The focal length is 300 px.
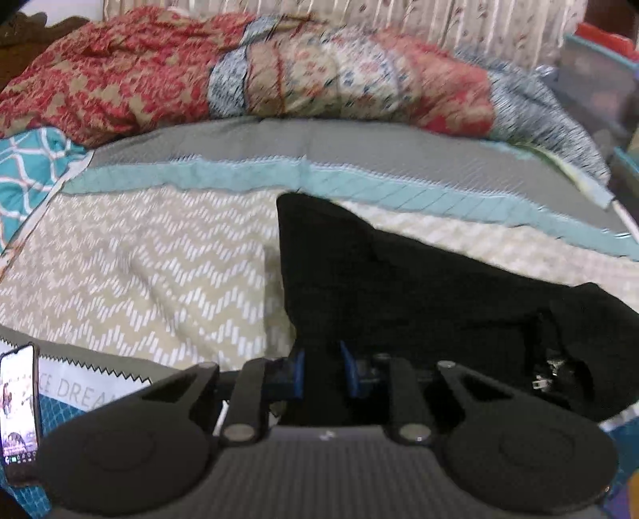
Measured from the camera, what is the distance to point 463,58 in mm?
642

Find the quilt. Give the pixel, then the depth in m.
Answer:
(139, 272), 0.264 m

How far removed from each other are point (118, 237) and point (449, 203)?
1.556 ft

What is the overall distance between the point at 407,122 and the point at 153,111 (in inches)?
21.62

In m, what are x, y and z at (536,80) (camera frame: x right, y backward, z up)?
(0.725, -0.672, 0.674)

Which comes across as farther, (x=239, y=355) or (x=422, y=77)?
(x=422, y=77)

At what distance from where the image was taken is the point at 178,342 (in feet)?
0.76

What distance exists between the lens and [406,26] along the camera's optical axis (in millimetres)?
878

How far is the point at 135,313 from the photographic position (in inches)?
9.52

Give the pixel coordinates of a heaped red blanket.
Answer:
(119,80)

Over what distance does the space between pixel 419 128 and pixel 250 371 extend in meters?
0.66

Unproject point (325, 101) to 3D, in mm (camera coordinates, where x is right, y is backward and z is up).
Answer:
(-3, -524, 347)

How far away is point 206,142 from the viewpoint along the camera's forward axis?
46.8cm

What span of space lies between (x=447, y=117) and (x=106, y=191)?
69.5 cm

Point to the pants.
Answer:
[399, 288]

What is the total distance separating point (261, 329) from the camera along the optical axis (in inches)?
9.85

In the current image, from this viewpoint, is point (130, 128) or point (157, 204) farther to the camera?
point (130, 128)

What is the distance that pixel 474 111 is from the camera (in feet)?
1.82

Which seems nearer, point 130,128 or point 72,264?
point 72,264

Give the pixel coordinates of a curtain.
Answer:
[439, 24]

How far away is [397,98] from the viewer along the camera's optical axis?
20.89 inches
